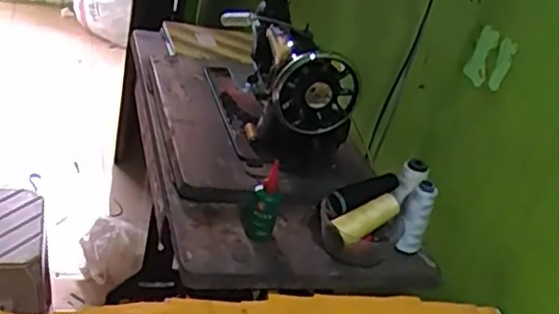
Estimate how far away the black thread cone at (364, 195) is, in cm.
98.5
